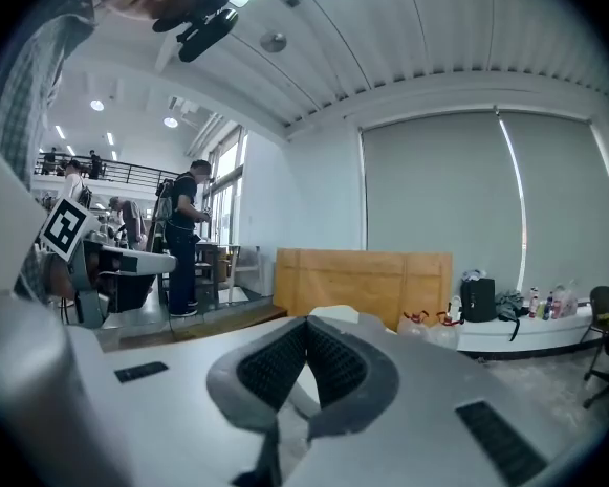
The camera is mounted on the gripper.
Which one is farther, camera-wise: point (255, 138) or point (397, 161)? point (255, 138)
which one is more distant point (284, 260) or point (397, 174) point (284, 260)
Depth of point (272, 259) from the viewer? about 2.36 m
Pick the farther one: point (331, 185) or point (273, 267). point (273, 267)
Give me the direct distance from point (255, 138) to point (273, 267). about 2.63 m
